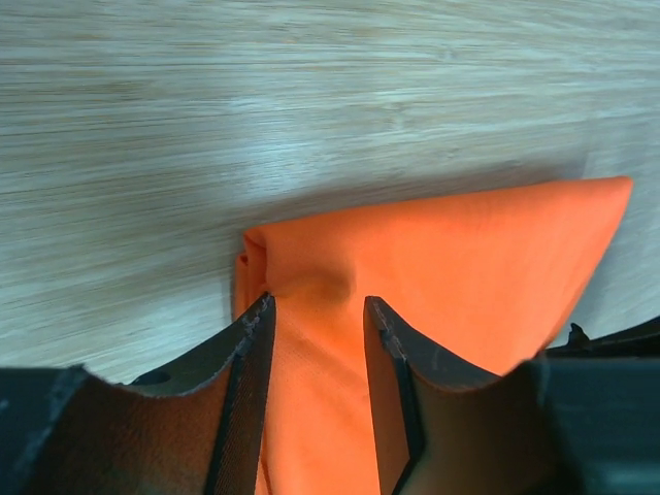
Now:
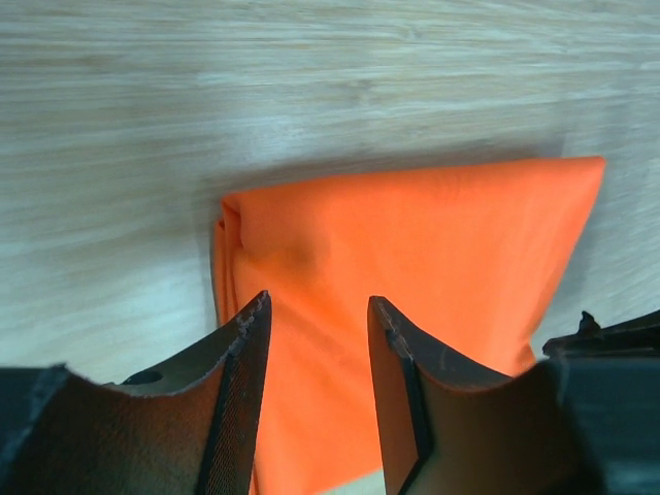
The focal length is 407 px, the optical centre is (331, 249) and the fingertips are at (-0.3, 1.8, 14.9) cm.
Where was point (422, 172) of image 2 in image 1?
[451, 197]
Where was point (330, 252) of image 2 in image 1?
[356, 284]
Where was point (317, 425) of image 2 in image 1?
[339, 461]
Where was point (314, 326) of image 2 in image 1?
[338, 362]
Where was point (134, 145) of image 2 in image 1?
[162, 175]
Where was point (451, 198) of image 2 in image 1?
[479, 223]
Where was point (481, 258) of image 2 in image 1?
[509, 284]
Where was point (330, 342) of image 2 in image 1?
[353, 377]
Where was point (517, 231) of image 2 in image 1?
[546, 256]
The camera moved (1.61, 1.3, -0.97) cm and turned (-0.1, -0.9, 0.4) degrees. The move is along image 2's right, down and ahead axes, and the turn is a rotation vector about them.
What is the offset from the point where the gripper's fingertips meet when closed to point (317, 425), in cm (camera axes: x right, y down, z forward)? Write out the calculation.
Same point in image 1: (339, 461)
Lens distortion: small
With the camera's turn undone = (339, 461) rotated by (0.1, 0.9, -0.4) degrees = (347, 460)
Parallax in y = 460 − 425 = 35 px
Pixels from centre = 460 − 249 = 211 px
Depth = (focal length × move down − pixels from centre × move ahead) ÷ parallax = (407 × 1.3 − 211 × (-0.97)) ÷ 35 = (529.1 − (-204.67)) ÷ 35 = 733.77 ÷ 35 = 21.0 cm
Right of the camera = (x − centre x) × depth ÷ focal length = (317 − 331) × 21.0 ÷ 407 = -0.7 cm
Down from the camera = (y − centre y) × depth ÷ focal length = (425 − 249) × 21.0 ÷ 407 = 9.1 cm
Offset = (right, down, depth) − fingertips = (-0.7, 9.1, 21.0) − (-0.3, 1.8, 14.9) = (-0.4, 7.3, 6.1) cm
Would the fingertips close on that exact spot? no
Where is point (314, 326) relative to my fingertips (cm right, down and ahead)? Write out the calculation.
Same point in image 1: (338, 362)
Lens distortion: small
With the camera's turn undone = (338, 362) rotated by (0.1, 0.9, -0.4) degrees = (345, 361)
Parallax in y = 361 − 326 = 35 px
Pixels from centre = 361 − 249 = 112 px
Depth = (focal length × move down − pixels from centre × move ahead) ÷ parallax = (407 × 1.3 − 112 × (-0.97)) ÷ 35 = (529.1 − (-108.64)) ÷ 35 = 637.74 ÷ 35 = 18.2 cm
Right of the camera = (x − centre x) × depth ÷ focal length = (314 − 331) × 18.2 ÷ 407 = -0.8 cm
Down from the camera = (y − centre y) × depth ÷ focal length = (326 − 249) × 18.2 ÷ 407 = 3.4 cm
Offset = (right, down, depth) − fingertips = (-0.8, 3.4, 18.2) − (-0.3, 1.8, 14.9) = (-0.5, 1.6, 3.3) cm
Would the fingertips close on that exact spot? no
